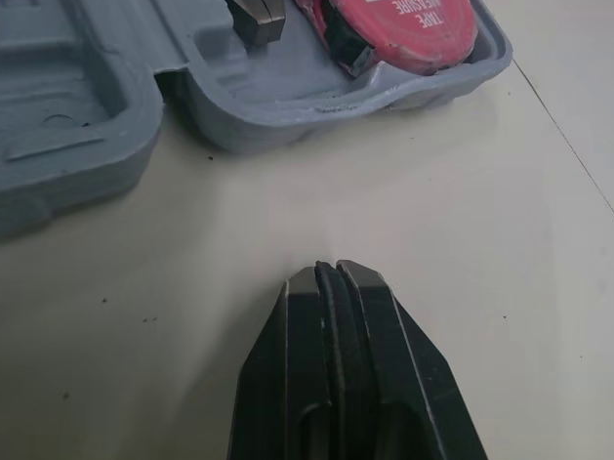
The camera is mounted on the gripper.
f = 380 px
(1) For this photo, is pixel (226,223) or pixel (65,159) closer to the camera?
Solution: pixel (65,159)
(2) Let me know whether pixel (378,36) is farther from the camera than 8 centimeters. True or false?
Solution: True.
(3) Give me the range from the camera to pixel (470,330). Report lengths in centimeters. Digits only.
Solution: 11.6
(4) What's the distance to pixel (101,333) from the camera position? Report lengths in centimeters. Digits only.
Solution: 8.3
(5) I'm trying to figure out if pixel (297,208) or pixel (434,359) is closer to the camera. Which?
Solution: pixel (434,359)
